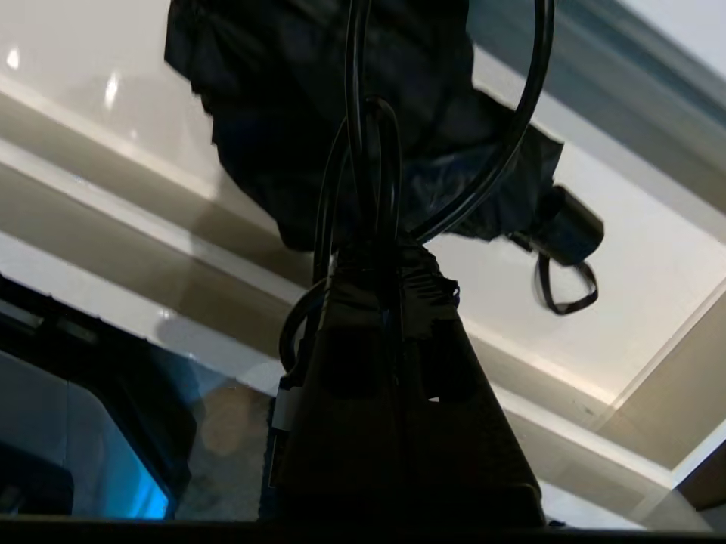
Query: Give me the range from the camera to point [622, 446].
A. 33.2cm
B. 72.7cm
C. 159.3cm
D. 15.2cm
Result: A
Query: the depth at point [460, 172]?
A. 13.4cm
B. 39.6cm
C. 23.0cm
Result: C
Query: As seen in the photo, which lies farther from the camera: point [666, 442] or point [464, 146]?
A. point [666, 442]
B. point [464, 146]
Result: A
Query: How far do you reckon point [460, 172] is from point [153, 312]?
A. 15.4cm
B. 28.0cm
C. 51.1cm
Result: A
